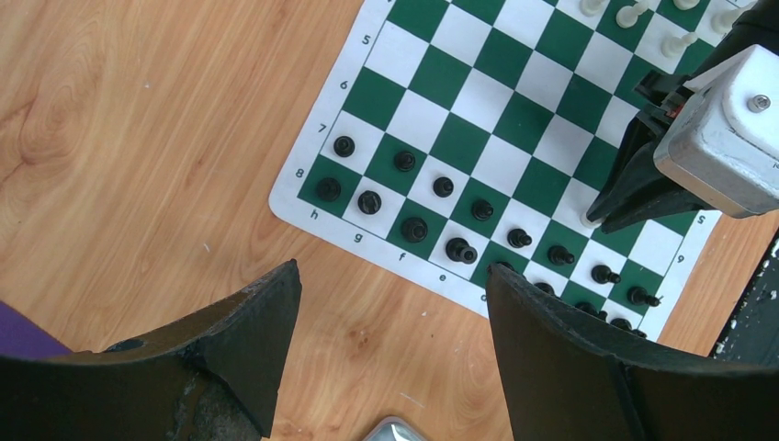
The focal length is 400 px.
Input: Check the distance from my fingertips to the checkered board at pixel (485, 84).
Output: 21.3 centimetres
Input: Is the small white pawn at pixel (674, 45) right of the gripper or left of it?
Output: right
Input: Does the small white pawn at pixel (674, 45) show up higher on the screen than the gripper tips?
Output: yes
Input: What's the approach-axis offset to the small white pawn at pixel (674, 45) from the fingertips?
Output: 22.9 centimetres
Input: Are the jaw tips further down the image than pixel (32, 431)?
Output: no
